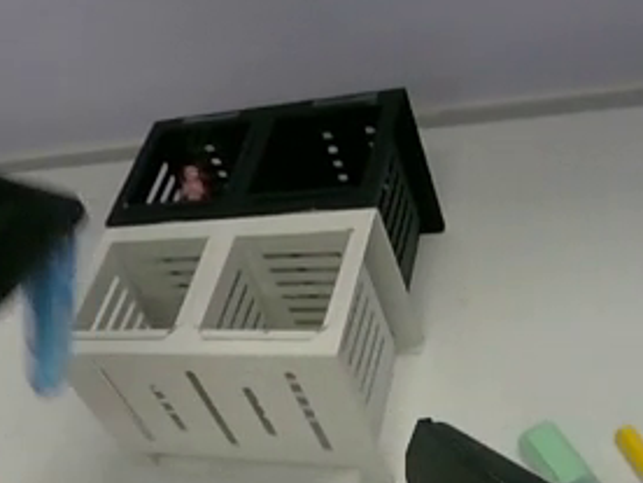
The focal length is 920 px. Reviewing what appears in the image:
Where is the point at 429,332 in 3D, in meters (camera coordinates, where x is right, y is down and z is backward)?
(0.071, 0.062, -0.633)

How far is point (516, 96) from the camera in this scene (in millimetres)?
793

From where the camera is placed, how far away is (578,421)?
1.825 feet

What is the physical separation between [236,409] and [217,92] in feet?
1.35

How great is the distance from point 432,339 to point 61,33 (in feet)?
1.54

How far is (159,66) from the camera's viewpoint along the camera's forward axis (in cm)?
86.2

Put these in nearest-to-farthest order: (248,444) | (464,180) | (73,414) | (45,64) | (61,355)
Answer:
(61,355), (248,444), (73,414), (464,180), (45,64)

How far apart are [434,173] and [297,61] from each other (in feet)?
0.56

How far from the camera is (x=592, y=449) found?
0.54 meters

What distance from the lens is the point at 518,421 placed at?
0.57m

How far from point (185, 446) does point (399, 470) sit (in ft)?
0.45

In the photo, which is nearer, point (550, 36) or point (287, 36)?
point (550, 36)

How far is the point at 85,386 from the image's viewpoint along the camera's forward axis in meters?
0.56

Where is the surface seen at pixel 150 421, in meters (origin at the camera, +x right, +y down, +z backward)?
(-0.109, 0.114, -0.574)

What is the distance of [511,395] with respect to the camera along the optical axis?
582 millimetres

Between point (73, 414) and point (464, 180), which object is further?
point (464, 180)

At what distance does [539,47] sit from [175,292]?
351 mm

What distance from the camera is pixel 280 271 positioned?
0.57 meters

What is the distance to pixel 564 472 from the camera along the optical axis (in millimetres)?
522

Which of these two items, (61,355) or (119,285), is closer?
(61,355)

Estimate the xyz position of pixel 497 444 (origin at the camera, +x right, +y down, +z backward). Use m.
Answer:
(0.103, 0.121, -0.560)

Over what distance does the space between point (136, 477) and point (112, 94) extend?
424 millimetres

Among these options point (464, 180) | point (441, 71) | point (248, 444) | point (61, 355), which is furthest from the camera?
point (441, 71)
